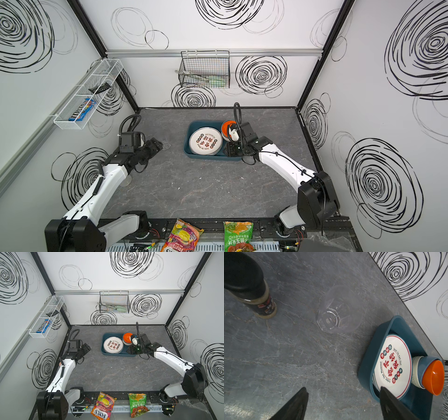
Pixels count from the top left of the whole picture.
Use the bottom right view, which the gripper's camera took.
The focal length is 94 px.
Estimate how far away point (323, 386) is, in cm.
23.3
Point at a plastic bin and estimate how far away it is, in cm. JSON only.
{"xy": [366, 368], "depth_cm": 24.4}
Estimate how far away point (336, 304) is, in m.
0.27
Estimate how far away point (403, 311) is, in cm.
45.3
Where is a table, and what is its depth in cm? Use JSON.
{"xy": [283, 354], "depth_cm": 19.8}
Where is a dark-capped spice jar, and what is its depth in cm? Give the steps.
Pixel: (251, 288)
Endpoints: (234, 295), (258, 265)
Size in pixels = sqrt((258 - 234)^2 + (295 - 265)^2) = 38 px
Actual size: about 4.1 cm
Depth = focal length * actual size / size in pixels = 94 * 4.1 / 38 = 10.1 cm
